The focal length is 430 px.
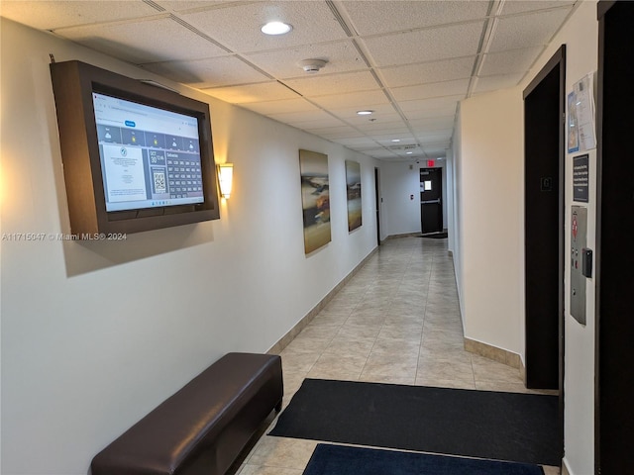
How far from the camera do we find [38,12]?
1661 mm

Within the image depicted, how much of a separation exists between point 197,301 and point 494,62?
8.12 feet

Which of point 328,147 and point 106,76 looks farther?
point 328,147

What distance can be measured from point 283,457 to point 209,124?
218 cm

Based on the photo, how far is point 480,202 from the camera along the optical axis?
3.92 meters

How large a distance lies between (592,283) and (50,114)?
244 centimetres

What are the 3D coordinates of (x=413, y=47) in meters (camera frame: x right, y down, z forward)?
(0.51, -1.01, 2.31)

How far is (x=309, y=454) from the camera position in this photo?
2719 millimetres

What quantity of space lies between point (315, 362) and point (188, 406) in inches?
73.2

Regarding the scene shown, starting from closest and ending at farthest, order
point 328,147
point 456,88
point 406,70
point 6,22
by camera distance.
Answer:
point 6,22 → point 406,70 → point 456,88 → point 328,147

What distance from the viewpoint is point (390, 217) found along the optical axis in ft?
42.5

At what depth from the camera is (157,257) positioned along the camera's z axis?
2551mm

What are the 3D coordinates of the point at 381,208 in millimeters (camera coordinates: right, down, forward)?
(1896, -854, 12680)

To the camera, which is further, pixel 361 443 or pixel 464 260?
pixel 464 260

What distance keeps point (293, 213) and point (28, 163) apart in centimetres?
326

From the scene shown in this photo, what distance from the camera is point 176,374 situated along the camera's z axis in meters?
2.72

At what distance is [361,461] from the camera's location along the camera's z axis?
8.58 feet

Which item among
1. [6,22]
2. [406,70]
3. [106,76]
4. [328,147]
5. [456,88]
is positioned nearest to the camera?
[6,22]

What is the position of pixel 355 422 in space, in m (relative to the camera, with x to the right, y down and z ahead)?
(0.27, 1.31, 3.07)

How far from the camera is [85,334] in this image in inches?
79.7

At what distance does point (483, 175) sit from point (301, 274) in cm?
231

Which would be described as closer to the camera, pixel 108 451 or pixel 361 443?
pixel 108 451

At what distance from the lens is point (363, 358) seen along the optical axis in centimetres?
421
